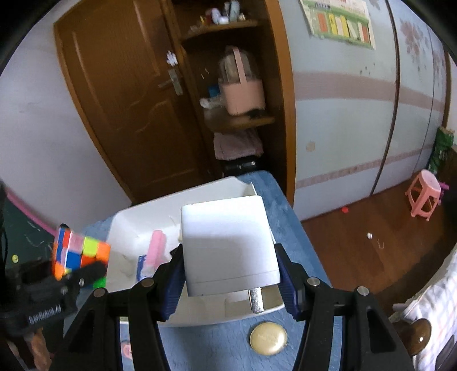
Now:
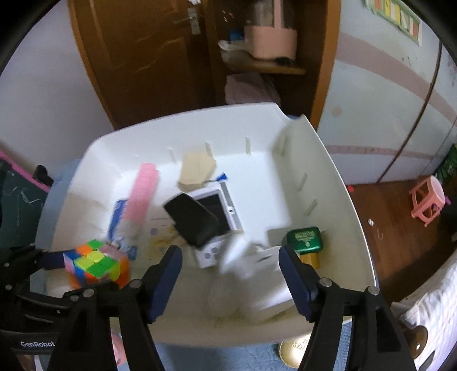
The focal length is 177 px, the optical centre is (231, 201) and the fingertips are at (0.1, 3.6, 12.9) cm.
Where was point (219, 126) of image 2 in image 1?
[199, 199]
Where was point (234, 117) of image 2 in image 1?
[209, 192]
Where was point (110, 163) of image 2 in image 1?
[130, 229]
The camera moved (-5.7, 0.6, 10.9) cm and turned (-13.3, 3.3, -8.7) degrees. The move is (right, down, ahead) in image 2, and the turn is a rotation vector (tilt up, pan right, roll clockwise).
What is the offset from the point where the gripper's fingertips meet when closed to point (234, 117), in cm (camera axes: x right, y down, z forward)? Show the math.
Match in image 1: (209, 192)
Lens distortion: small
Corrected for the turn = (209, 192) rotated by (13.3, -3.3, 8.7) degrees = (202, 145)
Parallax in x = 202 - 234 = -32 px
Pixels from centre = 202 - 231 = -29 px
Depth = (focal length × move right - pixels from centre × move ahead) / parallax = (177 × (-5.7) - (-29) × 10.9) / (-32) = (-1008.9 - (-316.1)) / (-32) = -692.8 / (-32) = 21.6 cm
Right of the camera ≈ 0.5 cm
Down from the camera ≈ -11.2 cm
From the fingertips = (right, down, depth) - fingertips = (0.5, -11.2, 21.6) - (0.1, 3.6, 12.9) = (0.4, -14.8, 8.7) cm
Between the fingers? no
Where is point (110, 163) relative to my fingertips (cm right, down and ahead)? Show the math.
Match in image 1: (130, 229)
Lens distortion: too large to triangulate
Depth ≈ 23.3 cm
Right of the camera ≈ -19.6 cm
Down from the camera ≈ -6.2 cm
From the fingertips = (right, down, depth) - fingertips = (-19.6, -6.2, 23.3) - (0.1, 3.6, 12.9) = (-19.7, -9.8, 10.4) cm
Between the fingers? no
